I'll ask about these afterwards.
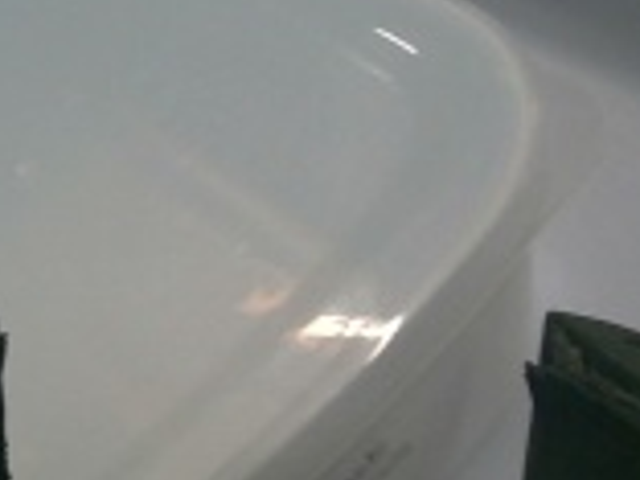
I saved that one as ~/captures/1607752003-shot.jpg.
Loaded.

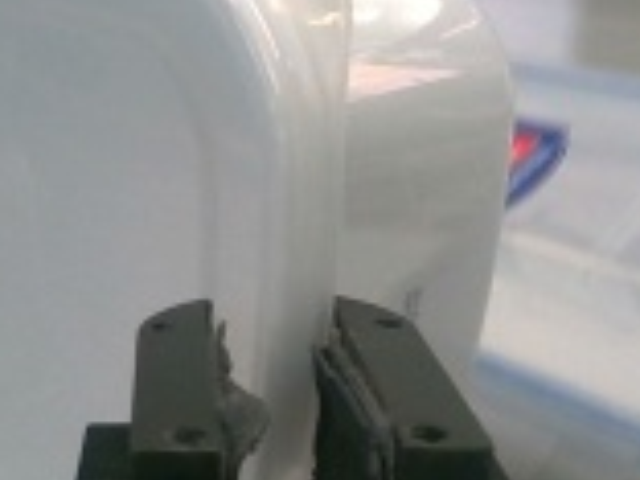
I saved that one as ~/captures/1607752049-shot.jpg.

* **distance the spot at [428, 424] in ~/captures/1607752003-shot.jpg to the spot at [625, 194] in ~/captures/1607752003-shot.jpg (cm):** 5.9
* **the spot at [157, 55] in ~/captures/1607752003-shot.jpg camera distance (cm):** 13.6
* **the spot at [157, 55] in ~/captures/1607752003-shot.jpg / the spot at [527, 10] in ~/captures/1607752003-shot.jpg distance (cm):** 10.3
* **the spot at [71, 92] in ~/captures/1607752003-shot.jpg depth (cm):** 13.7
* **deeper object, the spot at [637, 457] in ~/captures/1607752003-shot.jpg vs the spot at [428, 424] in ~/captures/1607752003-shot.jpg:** spot at [428, 424] in ~/captures/1607752003-shot.jpg
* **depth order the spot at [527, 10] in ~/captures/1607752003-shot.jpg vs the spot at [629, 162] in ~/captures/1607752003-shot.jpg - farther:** spot at [527, 10] in ~/captures/1607752003-shot.jpg
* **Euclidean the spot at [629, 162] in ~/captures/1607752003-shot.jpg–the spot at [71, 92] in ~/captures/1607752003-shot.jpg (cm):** 10.7
